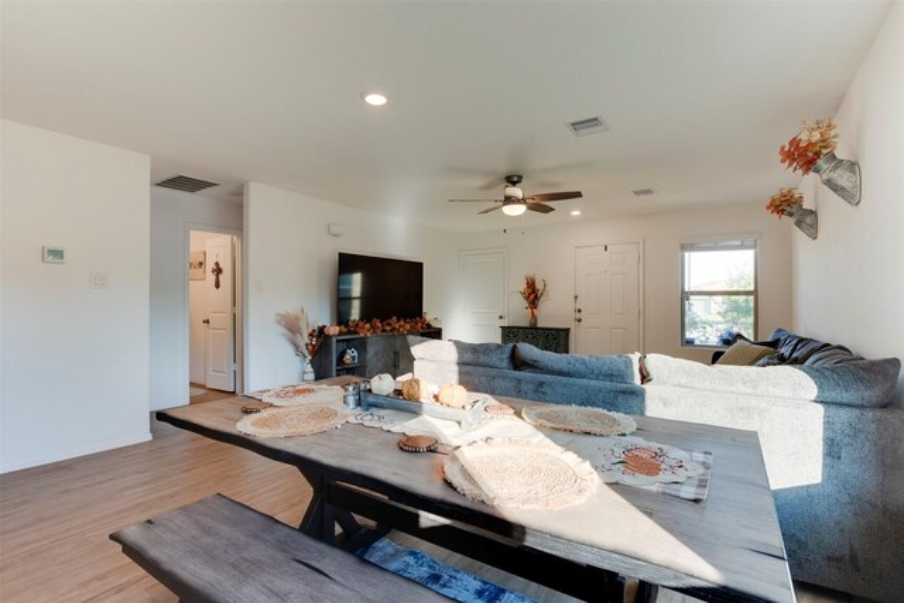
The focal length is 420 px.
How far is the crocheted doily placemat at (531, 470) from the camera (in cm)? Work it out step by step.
Opposite edges: (442, 469), (600, 479)
Physical size ~ 39.1 cm
Size in pixels = sqrt((600 - 442)**2 + (479 - 469)**2) = 158 px
Depth = focal length * physical size / size in pixels = 420 * 39.1 / 158 = 103.9 cm
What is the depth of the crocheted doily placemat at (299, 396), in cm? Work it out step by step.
Opposite edges: (255, 395), (343, 394)
Physical size ~ 39.0 cm
Size in pixels = sqrt((343 - 255)**2 + (395 - 394)**2) = 88 px
Depth = focal length * physical size / size in pixels = 420 * 39.0 / 88 = 186.1 cm
